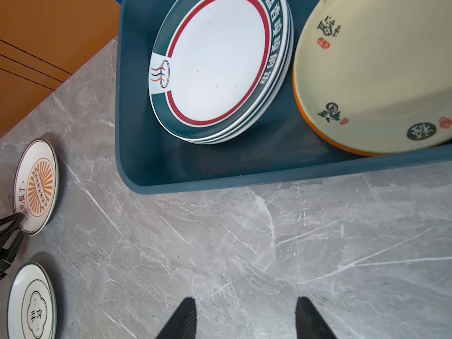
To move the orange plate seen at (336,145) farther from the frame's centre, would a left or right pan of the camera help?
left
To push the cream plate seen at (415,70) aside, should the gripper travel along the right or left part of the frame?
right
Would lifting the orange plate seen at (336,145) straight up in the picture leave it on the left side of the image?
no
